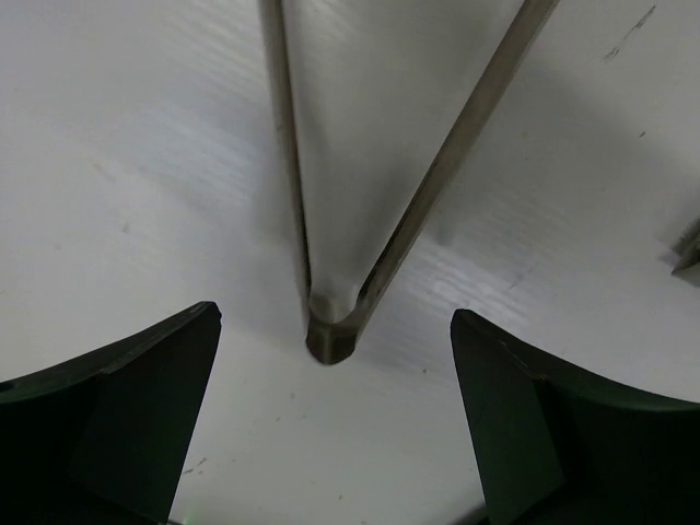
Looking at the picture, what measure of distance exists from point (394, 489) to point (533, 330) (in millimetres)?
140

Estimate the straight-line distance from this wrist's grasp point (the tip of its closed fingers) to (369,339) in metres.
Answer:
0.048

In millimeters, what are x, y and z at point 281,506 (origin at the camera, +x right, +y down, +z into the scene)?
(-45, 158, 280)

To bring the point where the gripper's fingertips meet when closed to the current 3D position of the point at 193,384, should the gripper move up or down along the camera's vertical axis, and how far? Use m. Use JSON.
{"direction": "down", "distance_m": 0.019}

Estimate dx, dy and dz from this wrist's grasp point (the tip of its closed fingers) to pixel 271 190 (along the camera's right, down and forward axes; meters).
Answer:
(-0.022, -0.044, 0.007)

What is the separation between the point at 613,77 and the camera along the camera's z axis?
127 mm

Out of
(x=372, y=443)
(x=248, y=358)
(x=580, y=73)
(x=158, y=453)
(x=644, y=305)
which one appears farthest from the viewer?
(x=372, y=443)

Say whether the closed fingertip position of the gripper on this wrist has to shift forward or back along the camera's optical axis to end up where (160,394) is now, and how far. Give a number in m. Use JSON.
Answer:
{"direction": "back", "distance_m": 0.042}

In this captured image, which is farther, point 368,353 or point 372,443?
point 372,443

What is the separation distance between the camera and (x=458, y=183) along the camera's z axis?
0.490 ft

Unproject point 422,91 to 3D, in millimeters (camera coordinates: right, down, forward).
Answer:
(23, -55, 133)

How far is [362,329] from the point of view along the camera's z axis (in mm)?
188

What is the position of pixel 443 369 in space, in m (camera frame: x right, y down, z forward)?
(0.043, 0.048, 0.199)

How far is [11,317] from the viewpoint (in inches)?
7.95

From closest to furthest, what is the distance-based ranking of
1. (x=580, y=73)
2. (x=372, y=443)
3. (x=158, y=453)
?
(x=158, y=453) → (x=580, y=73) → (x=372, y=443)

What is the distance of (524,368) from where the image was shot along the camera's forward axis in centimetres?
9.0

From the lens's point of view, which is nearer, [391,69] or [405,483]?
[391,69]

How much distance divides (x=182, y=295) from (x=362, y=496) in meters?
0.171

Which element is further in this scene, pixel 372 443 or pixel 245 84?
pixel 372 443

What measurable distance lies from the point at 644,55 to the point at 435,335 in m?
0.122

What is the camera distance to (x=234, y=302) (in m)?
0.187

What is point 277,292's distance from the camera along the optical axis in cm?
18.2

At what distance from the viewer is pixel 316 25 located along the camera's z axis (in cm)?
12.6

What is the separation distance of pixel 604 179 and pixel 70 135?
0.186 metres

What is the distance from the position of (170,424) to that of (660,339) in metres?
0.192

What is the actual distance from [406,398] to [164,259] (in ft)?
0.425

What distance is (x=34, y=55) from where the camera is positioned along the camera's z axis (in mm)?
136
